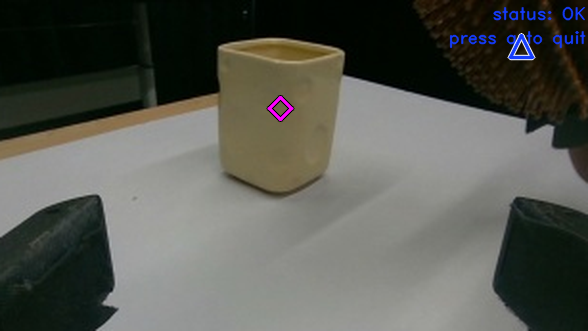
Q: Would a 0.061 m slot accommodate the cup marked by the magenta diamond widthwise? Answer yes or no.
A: No
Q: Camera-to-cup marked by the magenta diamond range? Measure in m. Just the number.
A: 0.306
